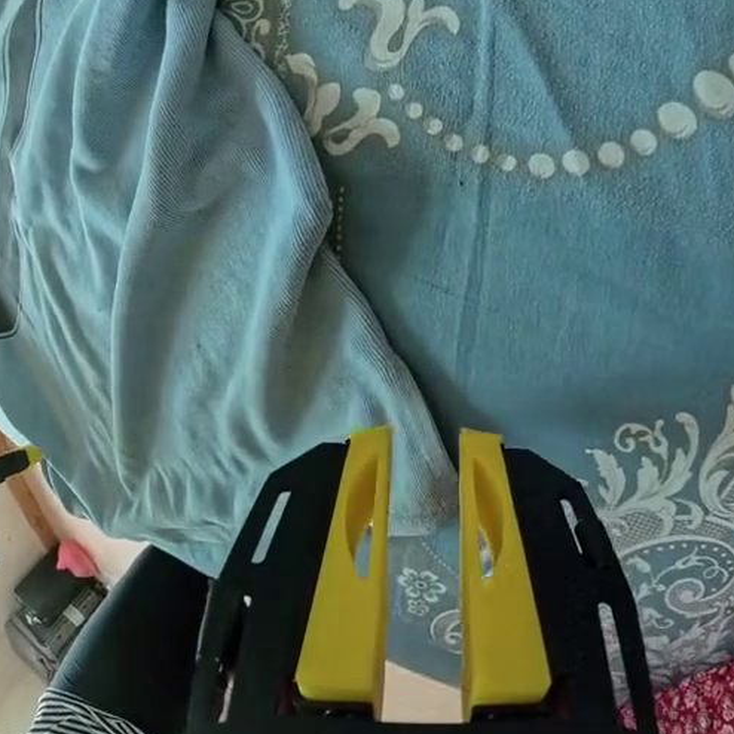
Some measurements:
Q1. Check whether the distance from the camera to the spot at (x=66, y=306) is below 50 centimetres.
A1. yep

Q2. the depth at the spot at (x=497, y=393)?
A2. 20.8 centimetres

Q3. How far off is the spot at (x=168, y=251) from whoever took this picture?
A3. 25.4 centimetres

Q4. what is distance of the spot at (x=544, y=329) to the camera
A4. 18.5 centimetres

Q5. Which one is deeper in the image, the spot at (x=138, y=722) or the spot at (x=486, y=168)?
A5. the spot at (x=138, y=722)

